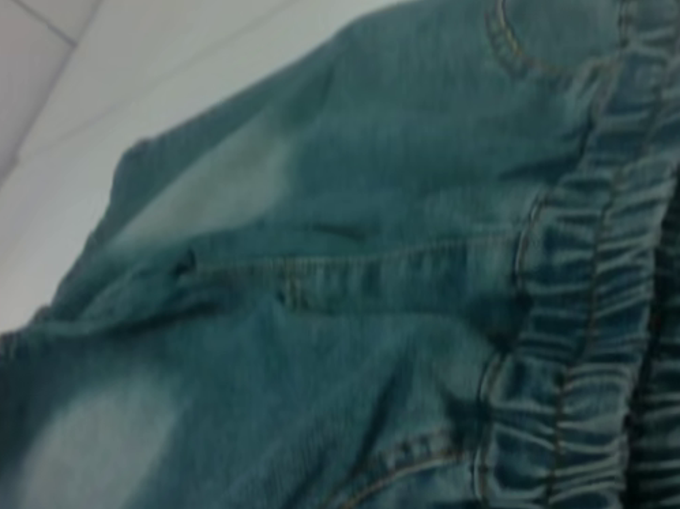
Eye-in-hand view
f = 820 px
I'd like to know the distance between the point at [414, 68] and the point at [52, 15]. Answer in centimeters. 82.0 centimeters.
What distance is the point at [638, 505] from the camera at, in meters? 0.216 meters.
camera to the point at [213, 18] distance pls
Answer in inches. 28.2 inches.
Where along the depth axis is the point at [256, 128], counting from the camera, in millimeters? 475 millimeters.
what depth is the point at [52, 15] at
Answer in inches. 41.5 inches.
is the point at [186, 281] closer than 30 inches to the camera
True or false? True.
